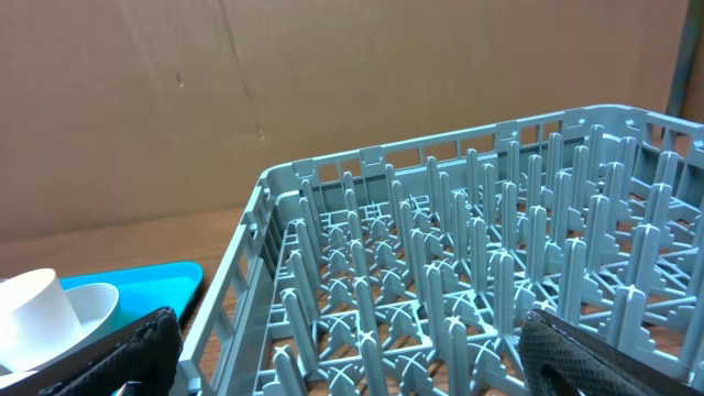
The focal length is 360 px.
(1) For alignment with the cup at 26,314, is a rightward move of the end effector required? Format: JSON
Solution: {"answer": false}
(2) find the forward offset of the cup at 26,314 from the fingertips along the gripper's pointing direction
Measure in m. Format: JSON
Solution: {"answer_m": 0.168}
